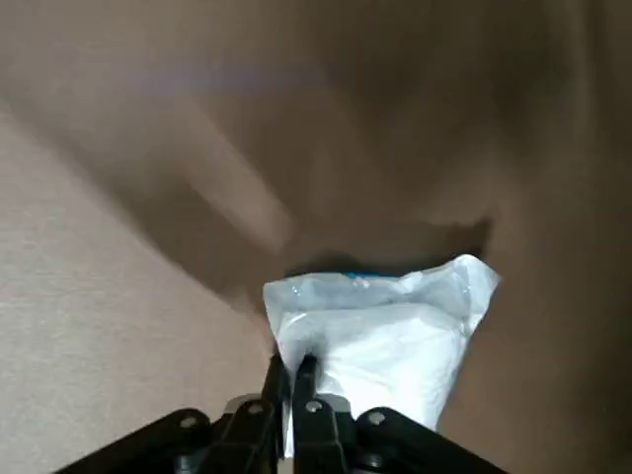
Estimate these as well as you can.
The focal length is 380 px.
Q: How far away from the viewer does pixel (130, 135) sit (mm)? Roughly is fine. Just the number.
A: 102
Q: How far away from the viewer does pixel (384, 267) sit (mm)? Roughly is fine. Just the number.
A: 153
Q: How far away from the viewer does pixel (27, 213) sit (mm)? Roughly is fine. Just the number.
A: 104
Q: How far away from the viewer does pixel (579, 120) sit (mm)? Roughly is fine. Just the number.
A: 146
Q: How far away from the viewer does pixel (597, 214) sit (mm)? Roughly is fine. Just the number.
A: 177
Q: How far away from the viewer does pixel (544, 335) sit (mm)? Roughly is fine. Just the number.
A: 214
Q: What is the distance between the camera and pixel (470, 416) (mm)? Roughly is fine. Just the number.
A: 235
